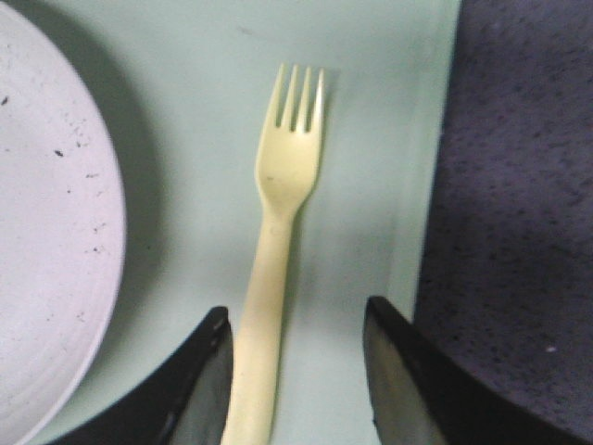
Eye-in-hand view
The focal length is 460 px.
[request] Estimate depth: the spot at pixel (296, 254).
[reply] About 0.186 metres.
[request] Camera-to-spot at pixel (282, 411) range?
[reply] About 0.185 metres.
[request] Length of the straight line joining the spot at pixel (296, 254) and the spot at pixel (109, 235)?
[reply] About 0.073 metres.
